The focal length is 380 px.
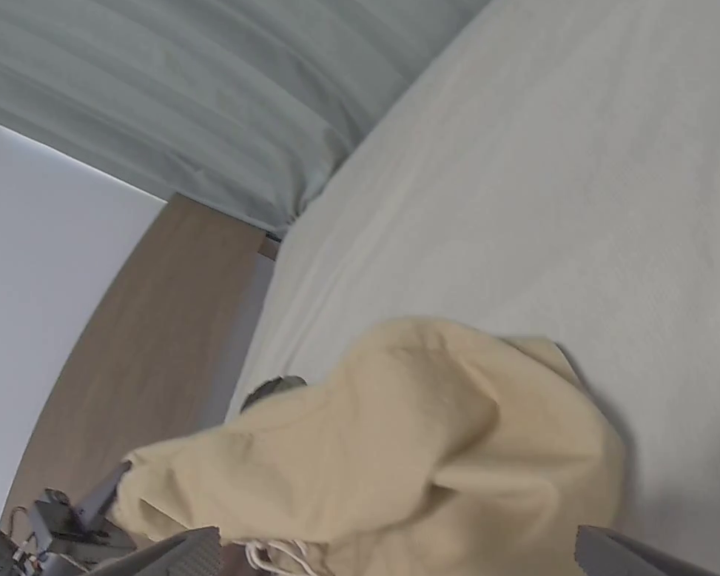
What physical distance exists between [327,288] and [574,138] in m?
0.52

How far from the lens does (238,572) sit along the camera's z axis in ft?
1.48

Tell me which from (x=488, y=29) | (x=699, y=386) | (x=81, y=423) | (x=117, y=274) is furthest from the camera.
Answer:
(x=117, y=274)

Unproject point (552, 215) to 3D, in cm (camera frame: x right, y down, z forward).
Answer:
(15.8, -6.4, 29.6)

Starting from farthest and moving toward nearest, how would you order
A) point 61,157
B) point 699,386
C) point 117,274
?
point 61,157, point 117,274, point 699,386

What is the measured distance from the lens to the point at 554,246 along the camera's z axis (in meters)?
0.28

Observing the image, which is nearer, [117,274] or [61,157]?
[117,274]

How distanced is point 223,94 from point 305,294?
773 millimetres

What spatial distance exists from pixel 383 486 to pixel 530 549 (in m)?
0.07

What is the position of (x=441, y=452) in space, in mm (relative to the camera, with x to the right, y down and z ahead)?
(36, 73, 157)

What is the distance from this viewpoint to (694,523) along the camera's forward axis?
111mm

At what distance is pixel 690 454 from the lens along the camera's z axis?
5.06 inches

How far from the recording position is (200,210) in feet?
4.67

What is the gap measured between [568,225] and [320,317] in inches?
19.46

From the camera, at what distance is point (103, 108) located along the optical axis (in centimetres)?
117.8

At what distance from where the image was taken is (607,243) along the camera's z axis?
0.762 feet

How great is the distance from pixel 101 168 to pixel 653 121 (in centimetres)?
169.0

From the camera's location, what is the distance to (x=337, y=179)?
1.23 meters

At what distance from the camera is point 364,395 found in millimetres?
201

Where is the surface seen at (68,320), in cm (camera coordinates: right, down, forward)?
(-90.7, 7.4, 103.5)

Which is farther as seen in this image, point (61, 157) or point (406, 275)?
point (61, 157)

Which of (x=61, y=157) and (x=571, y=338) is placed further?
(x=61, y=157)

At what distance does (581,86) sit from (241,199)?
130.5 cm
